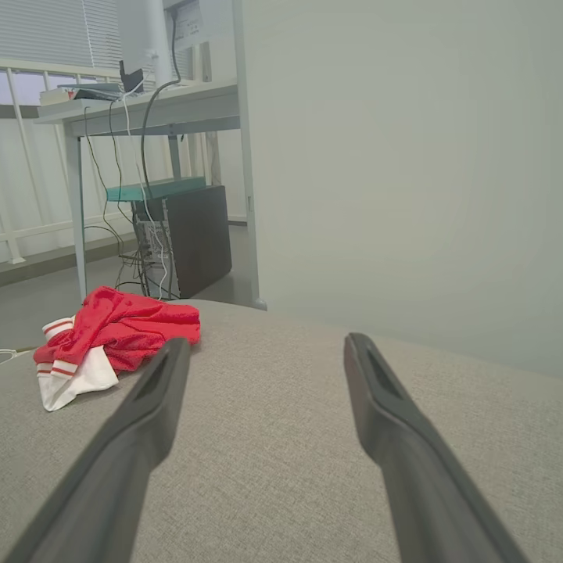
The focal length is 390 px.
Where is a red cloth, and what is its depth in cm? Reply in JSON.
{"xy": [124, 321], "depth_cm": 46.2}
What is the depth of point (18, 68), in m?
2.063
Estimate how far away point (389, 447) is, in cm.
7.9
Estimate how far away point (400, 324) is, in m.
0.793
